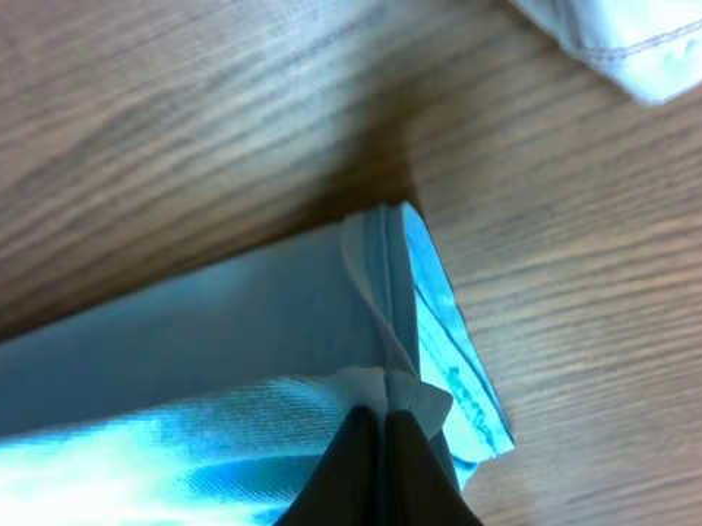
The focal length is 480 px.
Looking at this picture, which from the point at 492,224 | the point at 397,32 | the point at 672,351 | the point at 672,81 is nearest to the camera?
the point at 672,81

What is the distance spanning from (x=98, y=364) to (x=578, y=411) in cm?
24.6

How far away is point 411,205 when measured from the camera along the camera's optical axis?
8.07 inches

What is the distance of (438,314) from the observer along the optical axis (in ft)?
0.730

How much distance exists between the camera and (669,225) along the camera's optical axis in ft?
0.653

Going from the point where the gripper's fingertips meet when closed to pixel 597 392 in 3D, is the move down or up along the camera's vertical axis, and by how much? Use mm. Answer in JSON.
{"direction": "down", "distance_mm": 34}

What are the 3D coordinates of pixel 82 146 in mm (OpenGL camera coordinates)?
(-113, 49, -206)

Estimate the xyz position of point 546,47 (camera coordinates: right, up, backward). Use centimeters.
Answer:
(7.3, 8.1, -17.3)

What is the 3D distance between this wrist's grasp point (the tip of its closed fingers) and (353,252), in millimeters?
107

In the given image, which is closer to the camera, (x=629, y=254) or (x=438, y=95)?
(x=438, y=95)

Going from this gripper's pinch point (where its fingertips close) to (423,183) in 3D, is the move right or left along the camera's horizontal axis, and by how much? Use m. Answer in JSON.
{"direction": "right", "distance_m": 0.025}

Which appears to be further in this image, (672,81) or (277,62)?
(277,62)

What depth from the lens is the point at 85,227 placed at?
0.222m

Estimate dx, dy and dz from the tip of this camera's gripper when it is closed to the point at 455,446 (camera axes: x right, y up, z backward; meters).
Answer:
(0.051, -0.064, -0.156)

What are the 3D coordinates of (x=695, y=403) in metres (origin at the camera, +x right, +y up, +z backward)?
(0.183, -0.075, -0.240)

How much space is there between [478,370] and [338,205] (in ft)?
0.364

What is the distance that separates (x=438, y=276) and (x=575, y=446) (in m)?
0.136

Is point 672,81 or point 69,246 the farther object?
point 69,246

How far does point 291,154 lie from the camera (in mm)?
200

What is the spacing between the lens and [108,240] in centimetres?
22.4

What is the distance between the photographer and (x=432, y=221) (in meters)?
0.207

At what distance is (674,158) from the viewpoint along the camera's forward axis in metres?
0.186

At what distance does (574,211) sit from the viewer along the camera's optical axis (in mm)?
200

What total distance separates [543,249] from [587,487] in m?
0.162

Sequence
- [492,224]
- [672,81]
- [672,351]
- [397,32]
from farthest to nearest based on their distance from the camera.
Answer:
[672,351] → [492,224] → [397,32] → [672,81]

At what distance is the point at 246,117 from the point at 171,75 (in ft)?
0.105

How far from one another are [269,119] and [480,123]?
0.085m
